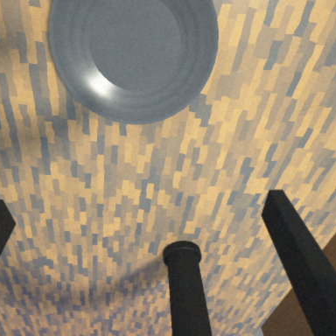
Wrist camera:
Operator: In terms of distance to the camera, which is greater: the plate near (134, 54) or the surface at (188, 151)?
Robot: surface at (188, 151)
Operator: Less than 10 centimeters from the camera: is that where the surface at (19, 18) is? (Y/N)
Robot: N
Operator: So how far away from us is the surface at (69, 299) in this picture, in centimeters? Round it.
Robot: 73
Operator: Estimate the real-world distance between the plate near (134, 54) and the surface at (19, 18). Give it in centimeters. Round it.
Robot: 15
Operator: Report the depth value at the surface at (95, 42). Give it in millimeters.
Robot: 348
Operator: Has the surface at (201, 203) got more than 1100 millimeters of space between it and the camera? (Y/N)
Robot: N
